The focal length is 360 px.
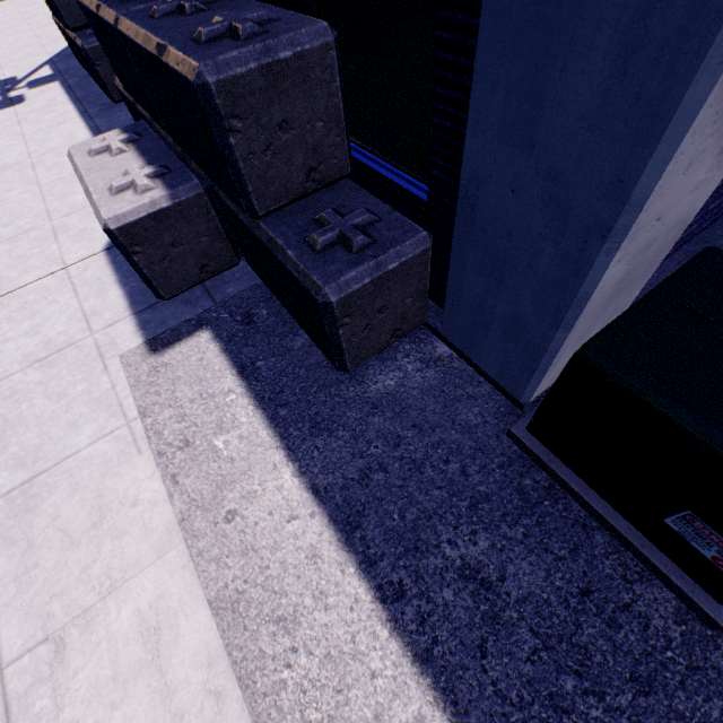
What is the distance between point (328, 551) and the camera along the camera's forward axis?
2.48m

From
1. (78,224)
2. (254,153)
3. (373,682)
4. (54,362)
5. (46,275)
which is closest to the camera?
(373,682)

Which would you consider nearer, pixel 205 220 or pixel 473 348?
pixel 473 348

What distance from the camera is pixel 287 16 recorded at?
2428 millimetres

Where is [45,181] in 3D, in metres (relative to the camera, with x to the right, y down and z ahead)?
(-5.06, -2.89, 5.79)

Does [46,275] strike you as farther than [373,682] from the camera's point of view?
Yes

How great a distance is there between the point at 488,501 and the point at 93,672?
282 centimetres

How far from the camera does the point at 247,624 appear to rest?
2.29 metres

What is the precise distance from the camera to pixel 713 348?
5.95ft

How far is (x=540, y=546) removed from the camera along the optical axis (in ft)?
7.79

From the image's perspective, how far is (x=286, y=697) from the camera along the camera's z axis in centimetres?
208

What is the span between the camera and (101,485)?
3.03 m

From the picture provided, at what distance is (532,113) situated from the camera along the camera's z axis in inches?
62.7

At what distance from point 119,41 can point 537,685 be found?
5.78m

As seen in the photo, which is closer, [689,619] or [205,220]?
[689,619]

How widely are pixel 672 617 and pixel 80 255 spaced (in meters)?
6.49

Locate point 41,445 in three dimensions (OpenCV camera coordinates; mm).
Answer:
(-2874, 755, 3244)

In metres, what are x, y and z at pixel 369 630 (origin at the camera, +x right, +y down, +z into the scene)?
(0.05, 1.65, 2.21)

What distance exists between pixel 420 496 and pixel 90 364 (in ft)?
11.4

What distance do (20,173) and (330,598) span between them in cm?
812

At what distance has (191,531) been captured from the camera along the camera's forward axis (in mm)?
2650

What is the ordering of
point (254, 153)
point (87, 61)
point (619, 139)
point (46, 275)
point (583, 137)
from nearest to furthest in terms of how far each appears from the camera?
point (619, 139) < point (583, 137) < point (254, 153) < point (46, 275) < point (87, 61)

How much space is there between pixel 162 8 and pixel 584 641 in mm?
5200
